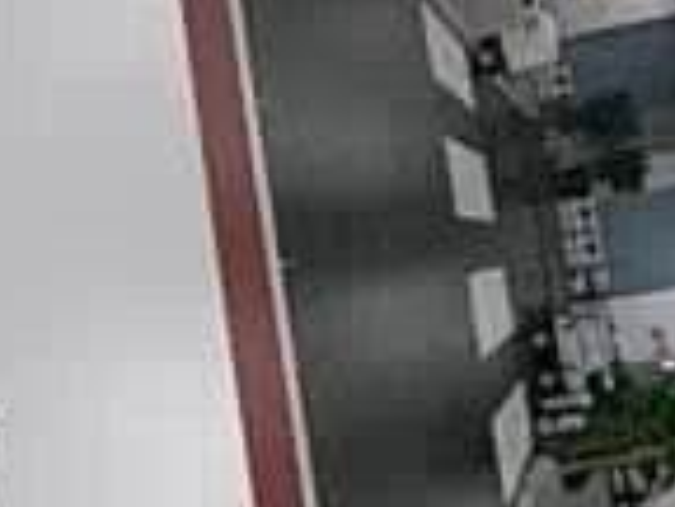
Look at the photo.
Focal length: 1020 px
Which of these is closer to the viewer: the point at (663,30) or the point at (597,490)?
A: the point at (597,490)
B: the point at (663,30)
Answer:
A
In three-dimensional space, how far apart are the point at (260,222) and the point at (621,166)?
A: 18 feet
B: 30 feet
C: 81 feet
D: 49 feet
Answer:
B
the depth at the point at (621,166)?
A: 79 feet
B: 38 feet
C: 18 feet
D: 9 feet
Answer:
B
Estimate the distance between the camera and the point at (260,222).
A: 10 feet
B: 6 feet
C: 3 feet
Answer:
A
